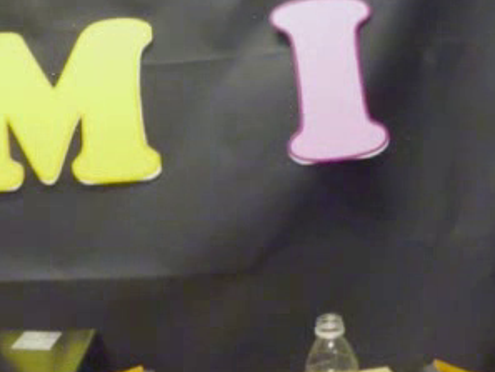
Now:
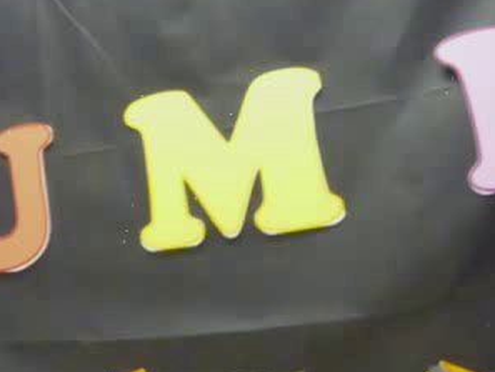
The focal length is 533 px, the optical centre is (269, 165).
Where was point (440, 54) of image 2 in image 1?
[276, 18]
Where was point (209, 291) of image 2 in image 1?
[22, 237]
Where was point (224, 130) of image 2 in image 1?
[51, 76]
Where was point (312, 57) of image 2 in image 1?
[147, 10]
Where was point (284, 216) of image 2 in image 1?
[101, 166]
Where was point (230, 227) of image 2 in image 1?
[48, 174]
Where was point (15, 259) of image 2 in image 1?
out of view
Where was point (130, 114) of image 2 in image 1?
out of view
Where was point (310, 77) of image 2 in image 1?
[143, 29]
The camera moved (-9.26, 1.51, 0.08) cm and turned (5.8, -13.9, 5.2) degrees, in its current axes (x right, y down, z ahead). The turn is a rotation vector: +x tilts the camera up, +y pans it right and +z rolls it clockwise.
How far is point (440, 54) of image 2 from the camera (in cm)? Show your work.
In image 1: (276, 18)
Lens distortion: too large to triangulate
Estimated depth ≈ 88.4 cm
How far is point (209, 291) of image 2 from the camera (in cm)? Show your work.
In image 1: (22, 237)
Lens distortion: too large to triangulate
Estimated depth ≈ 90.1 cm
